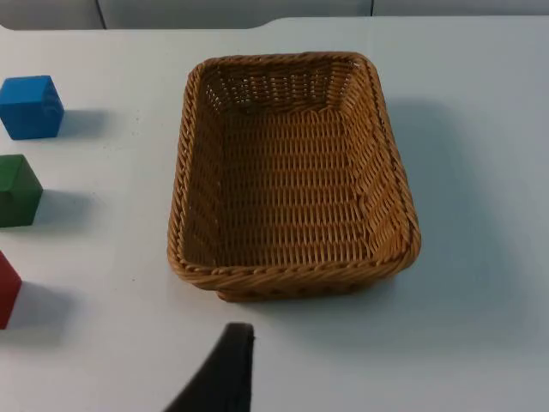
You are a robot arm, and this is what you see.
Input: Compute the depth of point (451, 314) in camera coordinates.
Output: 43.7 cm
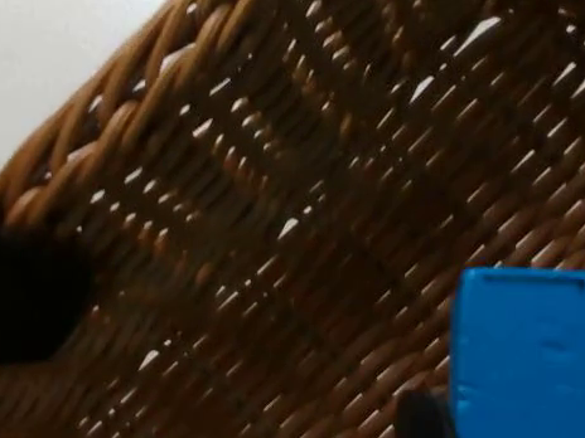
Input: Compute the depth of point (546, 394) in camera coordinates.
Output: 11.2 cm
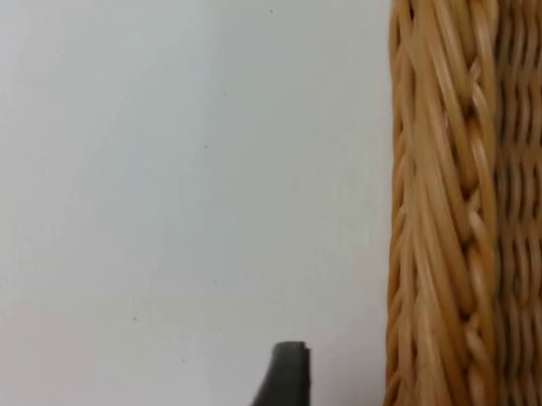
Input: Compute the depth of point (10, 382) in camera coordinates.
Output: 15.6 cm
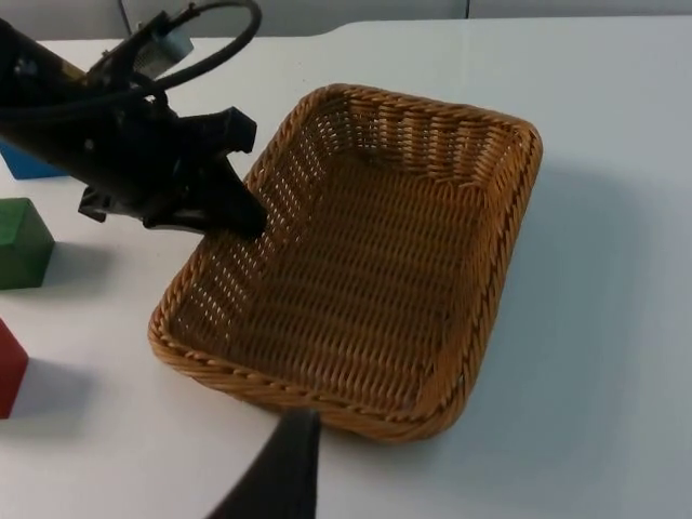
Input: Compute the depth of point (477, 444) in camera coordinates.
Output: 41.5 cm
